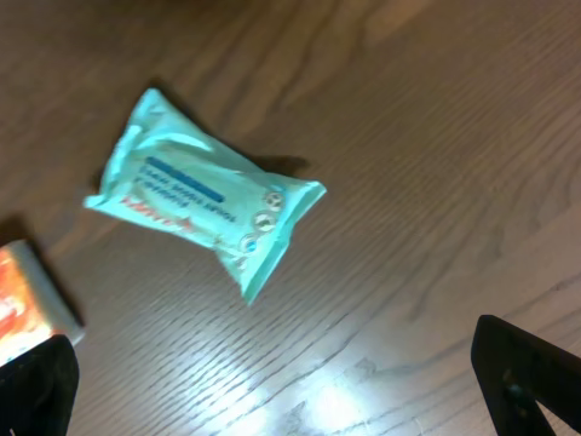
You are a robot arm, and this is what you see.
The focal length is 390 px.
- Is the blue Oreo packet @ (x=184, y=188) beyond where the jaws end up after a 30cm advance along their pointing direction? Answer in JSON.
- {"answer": false}
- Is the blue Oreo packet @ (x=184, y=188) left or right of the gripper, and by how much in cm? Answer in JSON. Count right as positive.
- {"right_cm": -4.6}
